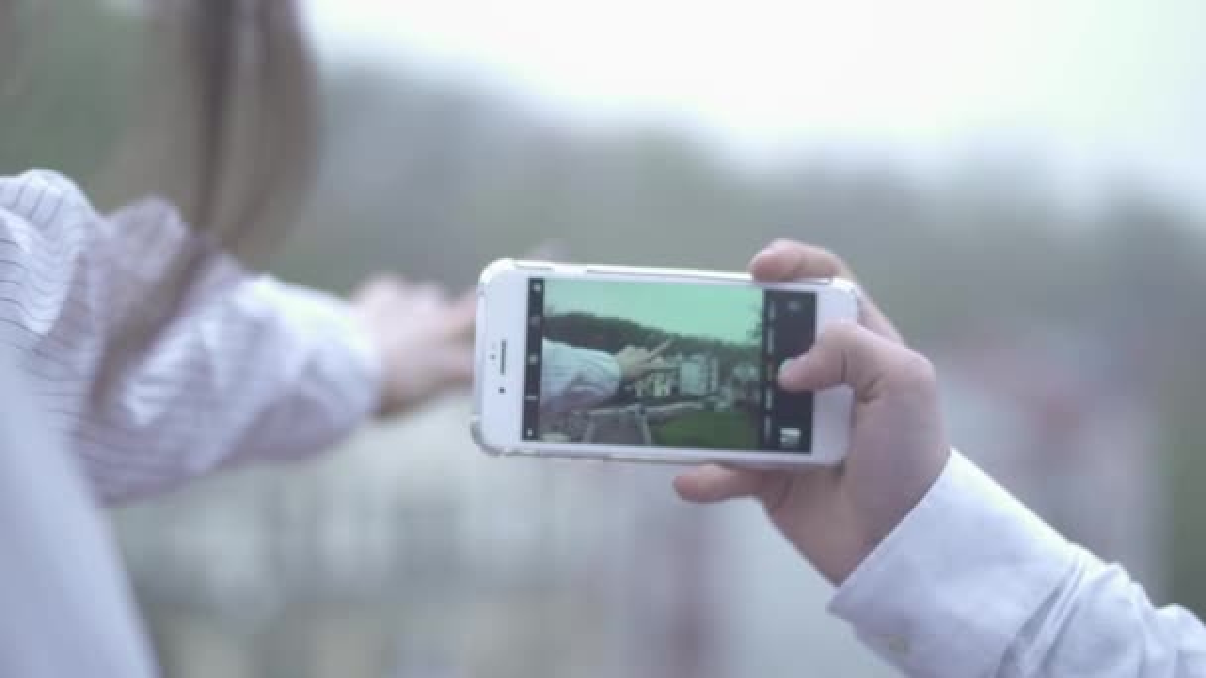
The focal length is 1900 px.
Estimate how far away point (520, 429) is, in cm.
70.4
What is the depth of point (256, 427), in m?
0.851
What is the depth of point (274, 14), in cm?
82.4
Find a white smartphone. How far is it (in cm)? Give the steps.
Pixel: (655, 363)
Edges: (477, 351), (849, 391)
Size in pixels = √((849 − 477)² + (391 − 351)²) = 374 px
Physical size ≈ 14.0 cm
Depth = focal length × physical size ÷ size in pixels = 1900 × 14.0 ÷ 374 = 71.1 cm
